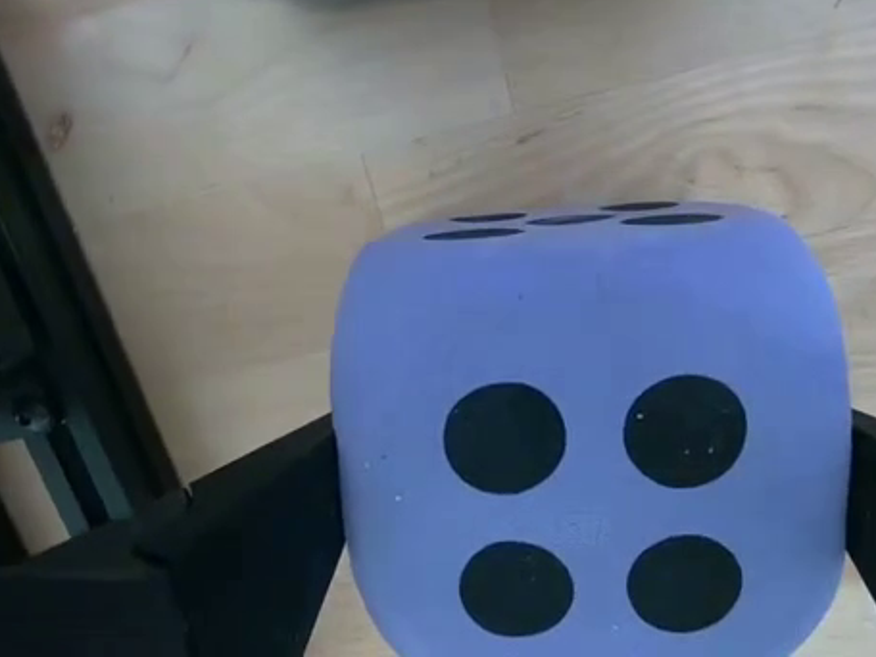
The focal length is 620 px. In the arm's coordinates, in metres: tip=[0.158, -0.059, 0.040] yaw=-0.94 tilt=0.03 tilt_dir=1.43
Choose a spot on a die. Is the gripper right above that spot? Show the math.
Die: at (350, 485)
Going straight down, the gripper lands at: (581, 425)
Offset right in the picture: about -0.034 m
Offset up in the picture: about 0.003 m
Picture right, in the arm's axes = (cos(yaw), sin(yaw)) = (cos(-0.94), sin(-0.94)) = (0.590, -0.808)
Picture up, in the arm's axes = (-sin(yaw), cos(yaw)) = (0.808, 0.590)
Move = offset right * picture right + offset up * picture up = -0.034 * (0.590, -0.808) + 0.003 * (0.808, 0.590) = (-0.018, 0.029) m
New position = tip + move = (0.158, -0.059) + (-0.018, 0.029) = (0.140, -0.030) m
Distance to move = sqrt((-0.018)^2 + 0.029^2) = 0.034 m
Lined up (within 0.02 m)? 0.034 >= 0.02, so no
